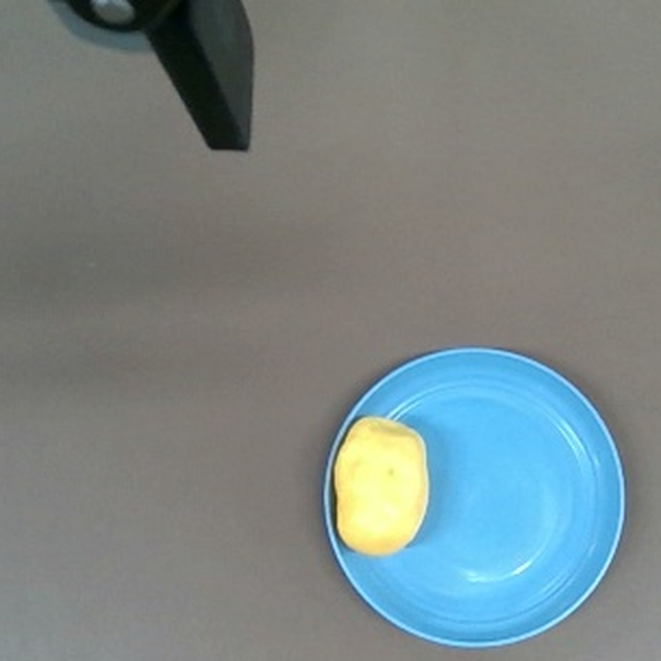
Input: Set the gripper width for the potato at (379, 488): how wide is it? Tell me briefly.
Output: Around 6.1 centimetres across.
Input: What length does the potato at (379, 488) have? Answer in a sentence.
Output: It's about 9.0 centimetres long.
